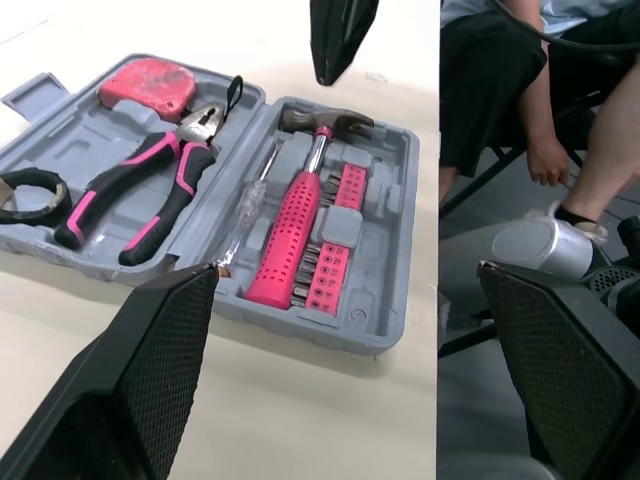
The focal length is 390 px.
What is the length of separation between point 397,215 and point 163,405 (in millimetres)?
210

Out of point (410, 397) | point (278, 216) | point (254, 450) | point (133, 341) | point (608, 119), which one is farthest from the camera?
point (608, 119)

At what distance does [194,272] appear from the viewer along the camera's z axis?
8.9 cm

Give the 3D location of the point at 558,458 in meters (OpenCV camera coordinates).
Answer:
(0.045, 0.040, 0.071)

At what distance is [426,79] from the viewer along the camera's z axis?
43.4 centimetres

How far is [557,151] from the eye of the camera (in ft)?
2.93

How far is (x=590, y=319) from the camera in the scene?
0.07 metres

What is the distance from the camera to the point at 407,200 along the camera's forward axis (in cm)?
26.3

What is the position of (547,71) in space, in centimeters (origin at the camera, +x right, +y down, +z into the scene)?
(51.2, -37.9, 85.9)

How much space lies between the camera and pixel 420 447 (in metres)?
0.18

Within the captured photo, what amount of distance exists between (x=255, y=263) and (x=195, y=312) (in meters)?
0.13

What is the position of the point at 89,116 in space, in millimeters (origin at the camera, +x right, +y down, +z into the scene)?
(-160, -88, 272)

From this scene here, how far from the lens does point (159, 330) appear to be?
0.07m

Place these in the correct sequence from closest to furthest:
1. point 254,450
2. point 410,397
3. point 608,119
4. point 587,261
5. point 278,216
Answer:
point 254,450 < point 410,397 < point 278,216 < point 587,261 < point 608,119

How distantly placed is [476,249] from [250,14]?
1.249 ft

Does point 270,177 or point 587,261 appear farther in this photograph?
point 587,261

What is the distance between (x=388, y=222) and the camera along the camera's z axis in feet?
0.85

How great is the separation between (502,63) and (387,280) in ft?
2.60

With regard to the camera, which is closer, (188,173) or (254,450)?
(254,450)

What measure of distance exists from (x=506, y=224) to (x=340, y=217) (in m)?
0.24

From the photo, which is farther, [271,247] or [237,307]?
[271,247]

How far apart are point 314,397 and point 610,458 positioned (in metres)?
0.14

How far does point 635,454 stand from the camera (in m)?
0.06
